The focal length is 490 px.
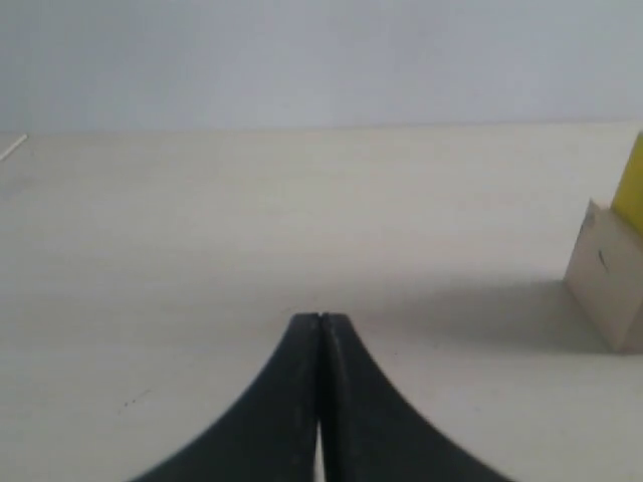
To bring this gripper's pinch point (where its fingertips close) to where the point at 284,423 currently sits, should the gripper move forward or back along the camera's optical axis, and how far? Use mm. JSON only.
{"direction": "back", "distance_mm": 48}

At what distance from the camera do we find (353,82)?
0.651 m

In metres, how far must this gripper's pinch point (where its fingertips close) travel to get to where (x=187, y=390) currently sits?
0.239

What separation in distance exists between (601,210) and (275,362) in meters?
0.335

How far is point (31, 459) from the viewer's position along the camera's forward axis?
28.9 centimetres

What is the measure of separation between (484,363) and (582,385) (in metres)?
0.060

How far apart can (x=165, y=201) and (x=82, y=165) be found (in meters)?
0.150

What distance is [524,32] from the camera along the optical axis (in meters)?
0.620

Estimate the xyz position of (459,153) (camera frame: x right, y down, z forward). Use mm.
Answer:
(173, -81, 614)

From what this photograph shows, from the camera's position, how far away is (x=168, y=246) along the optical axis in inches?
18.13

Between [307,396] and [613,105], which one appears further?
[613,105]

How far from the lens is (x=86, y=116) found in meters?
0.671

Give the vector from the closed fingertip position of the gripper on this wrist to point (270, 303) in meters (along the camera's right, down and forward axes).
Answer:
(-0.041, 0.036, 0.273)

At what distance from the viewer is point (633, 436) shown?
11.49 inches

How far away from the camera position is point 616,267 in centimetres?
33.8

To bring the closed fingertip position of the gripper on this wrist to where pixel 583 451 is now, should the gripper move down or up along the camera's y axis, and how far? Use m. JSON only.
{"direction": "down", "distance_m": 0.101}

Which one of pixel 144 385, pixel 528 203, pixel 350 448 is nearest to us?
pixel 350 448

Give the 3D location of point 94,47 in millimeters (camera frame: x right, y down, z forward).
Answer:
(-278, -212, 617)

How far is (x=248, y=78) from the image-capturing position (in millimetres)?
644

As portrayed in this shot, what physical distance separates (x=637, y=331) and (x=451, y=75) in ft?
1.363

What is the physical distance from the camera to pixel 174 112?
2.198 feet

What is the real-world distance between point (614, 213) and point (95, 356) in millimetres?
376

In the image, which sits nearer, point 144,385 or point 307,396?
point 307,396

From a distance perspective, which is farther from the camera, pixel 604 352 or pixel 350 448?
pixel 604 352

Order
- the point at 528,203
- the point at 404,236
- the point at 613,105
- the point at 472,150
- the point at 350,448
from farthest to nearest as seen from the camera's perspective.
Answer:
1. the point at 613,105
2. the point at 472,150
3. the point at 528,203
4. the point at 404,236
5. the point at 350,448

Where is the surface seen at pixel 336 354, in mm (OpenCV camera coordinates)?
(3, 26, 94)

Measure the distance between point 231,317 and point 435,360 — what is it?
0.154 metres
